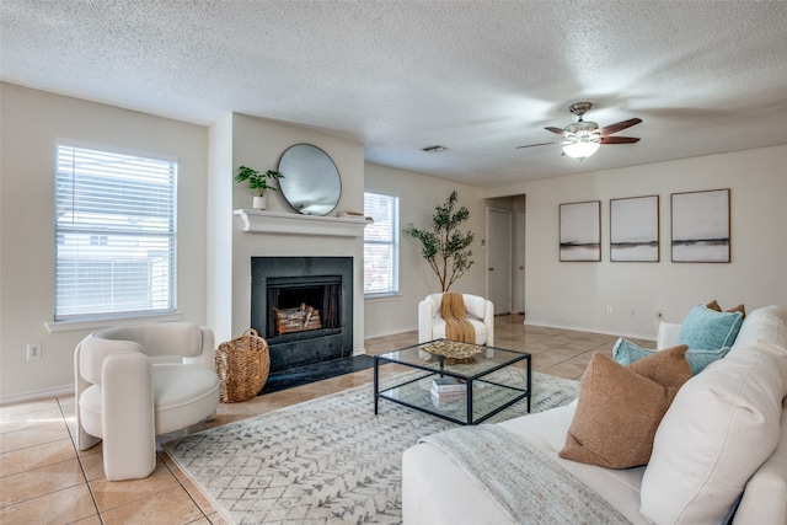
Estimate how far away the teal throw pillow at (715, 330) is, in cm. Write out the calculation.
Edges: (680, 327), (741, 327)
Actual size ≈ 32.1 cm
Size in the image = 741 - 680 = 61 px
Focal length ≈ 410 px
Distance from the camera = focal length * actual size / size in the image = 410 * 32.1 / 61 = 215.8 cm
